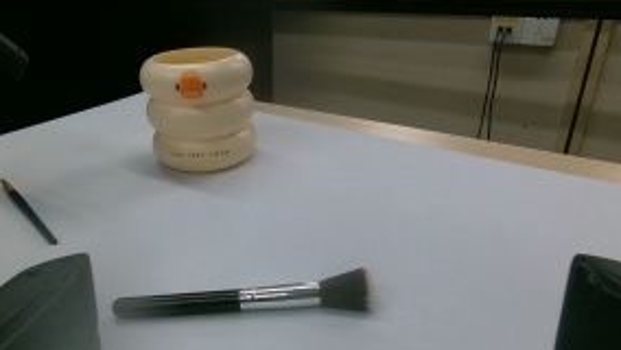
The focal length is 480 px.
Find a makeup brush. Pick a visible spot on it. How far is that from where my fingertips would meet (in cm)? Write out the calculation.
Where the fingertips would meet: pixel (321, 265), depth ≈ 11.2 cm
Makeup brush: pixel (241, 298), depth ≈ 27.0 cm
Ahead = object depth - fingertip depth = 27.0 - 11.2 = 15.8 cm
Right of the fingertips ≈ -3.3 cm
Down from the fingertips ≈ 2.8 cm
Total distance = sqrt(ahead^2 + right^2 + down^2) = sqrt(15.8^2 + (-3.3)^2 + 2.8^2) = 16.4 cm
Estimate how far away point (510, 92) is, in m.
1.395
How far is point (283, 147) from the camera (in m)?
0.494
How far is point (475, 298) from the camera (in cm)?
27.2
